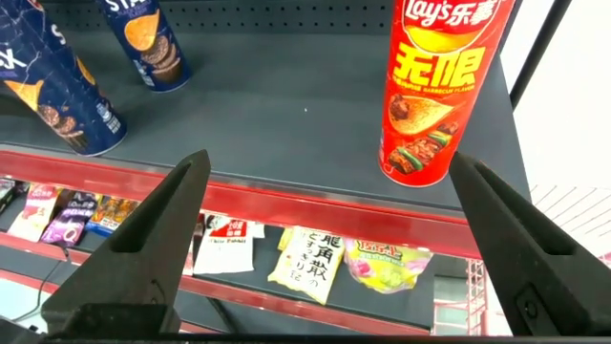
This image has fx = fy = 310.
more distant: the spot at pixel 345,168 or the red can at 434,86:
spot at pixel 345,168
measured depth of the spot at pixel 406,76 (centimetres):
20.2
farther item, the spot at pixel 285,35 vs the spot at pixel 298,76:
spot at pixel 285,35
the spot at pixel 117,256 depth from viewpoint (centimetres):
7.5
